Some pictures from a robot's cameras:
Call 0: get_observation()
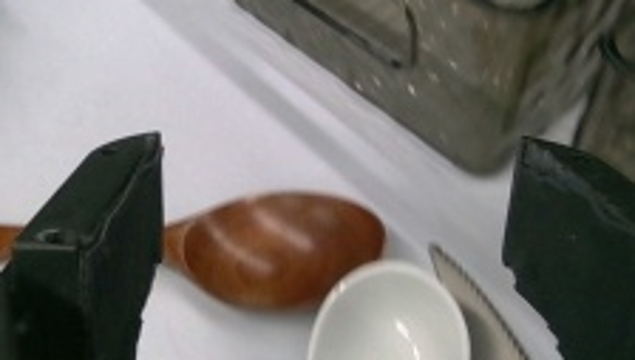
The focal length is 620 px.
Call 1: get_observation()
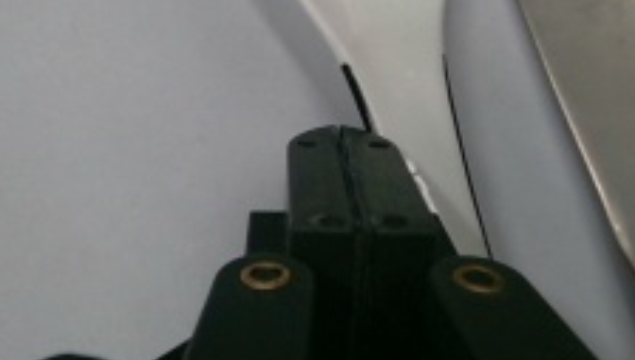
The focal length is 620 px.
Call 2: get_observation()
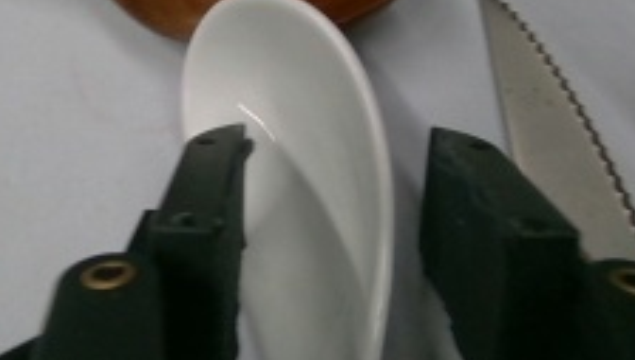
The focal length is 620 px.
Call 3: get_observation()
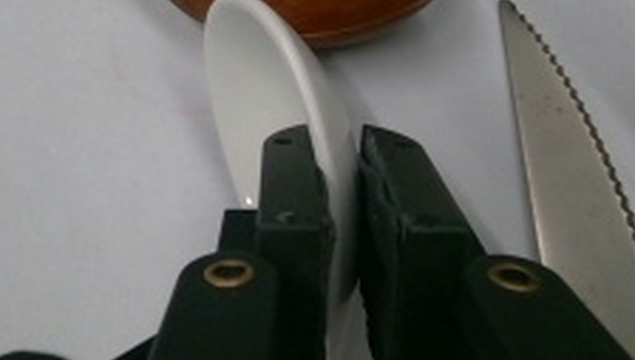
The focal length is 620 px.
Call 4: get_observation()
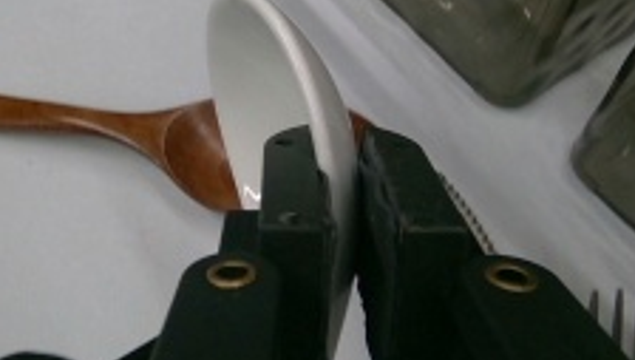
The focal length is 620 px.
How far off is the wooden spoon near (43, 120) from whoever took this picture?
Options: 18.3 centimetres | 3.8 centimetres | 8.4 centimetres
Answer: 18.3 centimetres
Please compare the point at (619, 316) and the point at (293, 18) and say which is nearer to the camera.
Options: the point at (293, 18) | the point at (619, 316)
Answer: the point at (619, 316)
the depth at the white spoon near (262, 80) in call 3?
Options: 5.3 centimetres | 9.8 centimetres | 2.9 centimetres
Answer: 9.8 centimetres
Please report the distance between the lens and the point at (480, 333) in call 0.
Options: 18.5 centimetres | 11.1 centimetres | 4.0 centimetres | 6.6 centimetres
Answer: 18.5 centimetres
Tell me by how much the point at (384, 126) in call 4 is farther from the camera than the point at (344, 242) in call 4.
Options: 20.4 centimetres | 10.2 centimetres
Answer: 10.2 centimetres
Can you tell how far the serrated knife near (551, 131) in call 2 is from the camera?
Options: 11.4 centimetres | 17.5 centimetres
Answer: 11.4 centimetres
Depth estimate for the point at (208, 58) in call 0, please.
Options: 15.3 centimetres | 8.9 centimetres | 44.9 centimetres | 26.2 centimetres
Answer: 26.2 centimetres
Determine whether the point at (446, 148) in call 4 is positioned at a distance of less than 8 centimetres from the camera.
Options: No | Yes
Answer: No
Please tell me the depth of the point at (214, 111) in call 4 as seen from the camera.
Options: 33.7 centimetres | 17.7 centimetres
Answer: 17.7 centimetres
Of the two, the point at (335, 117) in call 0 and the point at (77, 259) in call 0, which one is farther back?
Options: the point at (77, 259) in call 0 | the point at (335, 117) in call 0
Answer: the point at (335, 117) in call 0
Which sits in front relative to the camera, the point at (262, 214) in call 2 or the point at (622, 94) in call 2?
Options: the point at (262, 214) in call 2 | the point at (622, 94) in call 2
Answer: the point at (262, 214) in call 2
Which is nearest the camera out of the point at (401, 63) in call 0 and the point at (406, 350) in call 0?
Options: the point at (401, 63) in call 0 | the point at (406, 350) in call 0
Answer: the point at (406, 350) in call 0
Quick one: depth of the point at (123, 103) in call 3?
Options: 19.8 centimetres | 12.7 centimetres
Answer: 12.7 centimetres
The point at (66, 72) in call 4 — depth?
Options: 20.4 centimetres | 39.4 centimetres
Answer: 20.4 centimetres
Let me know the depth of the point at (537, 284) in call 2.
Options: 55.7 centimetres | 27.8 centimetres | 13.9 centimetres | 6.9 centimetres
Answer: 6.9 centimetres
